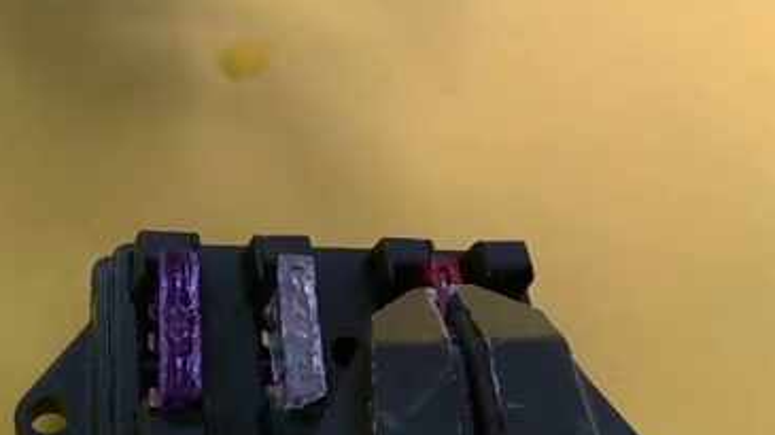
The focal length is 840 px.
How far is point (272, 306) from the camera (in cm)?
11.3
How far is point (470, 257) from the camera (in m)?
0.128
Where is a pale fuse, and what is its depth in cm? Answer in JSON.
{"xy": [298, 325], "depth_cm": 10.7}
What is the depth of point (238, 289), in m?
0.121
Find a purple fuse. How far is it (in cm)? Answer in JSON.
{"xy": [181, 325], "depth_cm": 10.8}
